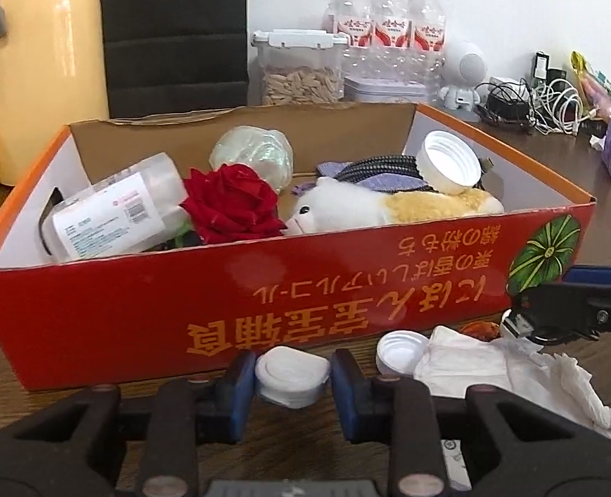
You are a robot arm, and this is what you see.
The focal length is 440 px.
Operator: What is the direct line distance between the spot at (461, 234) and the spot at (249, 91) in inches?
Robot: 17 in
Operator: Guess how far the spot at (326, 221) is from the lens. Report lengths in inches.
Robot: 10 in
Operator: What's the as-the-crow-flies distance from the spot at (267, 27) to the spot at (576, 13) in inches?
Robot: 25 in
